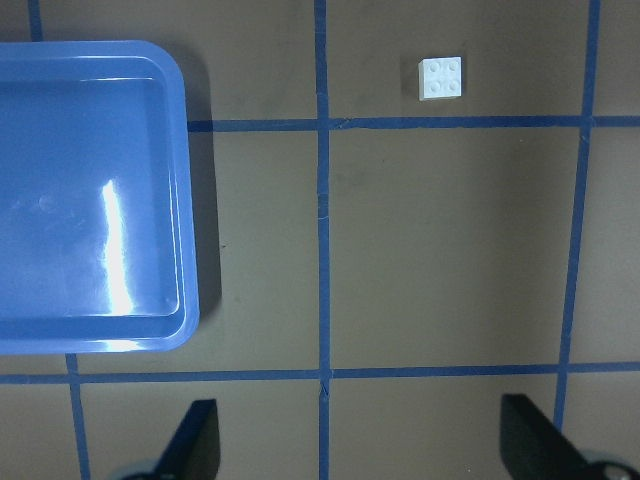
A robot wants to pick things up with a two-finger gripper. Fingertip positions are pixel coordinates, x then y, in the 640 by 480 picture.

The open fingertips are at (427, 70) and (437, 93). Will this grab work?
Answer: No

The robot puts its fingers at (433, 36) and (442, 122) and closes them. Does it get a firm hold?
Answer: Yes

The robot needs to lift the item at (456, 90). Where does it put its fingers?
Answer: [[406, 81], [467, 78]]

